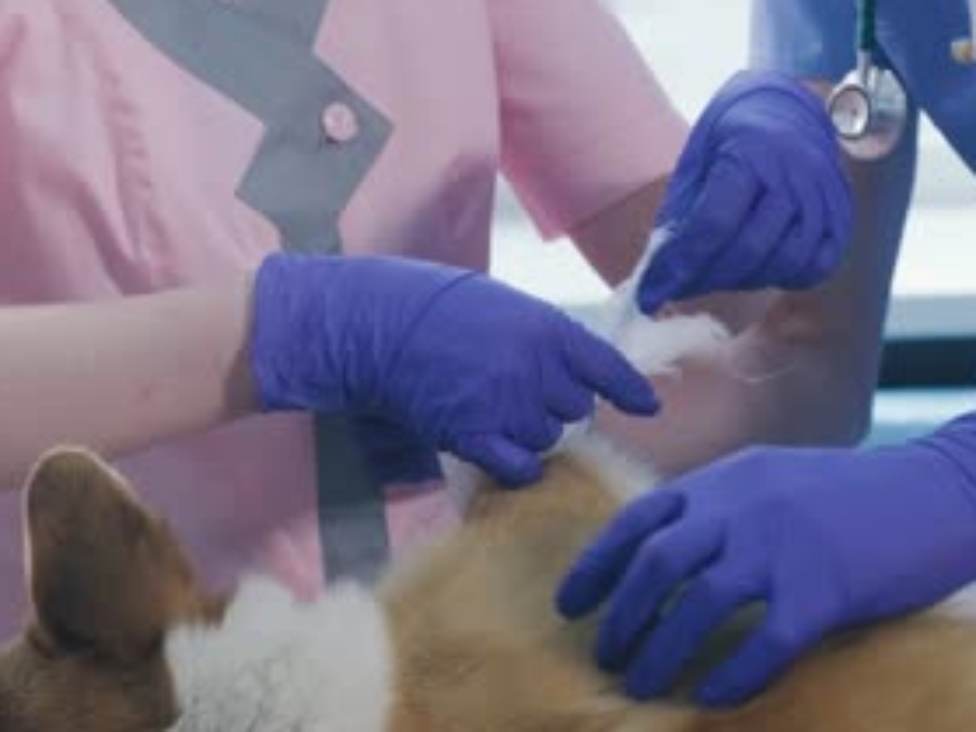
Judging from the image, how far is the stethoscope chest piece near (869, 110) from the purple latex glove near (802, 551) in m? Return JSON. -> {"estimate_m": 0.35}
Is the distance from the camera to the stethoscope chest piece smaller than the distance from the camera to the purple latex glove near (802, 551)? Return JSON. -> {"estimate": false}
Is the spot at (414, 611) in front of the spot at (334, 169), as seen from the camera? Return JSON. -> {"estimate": true}
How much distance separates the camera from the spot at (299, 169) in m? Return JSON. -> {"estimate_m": 1.64}
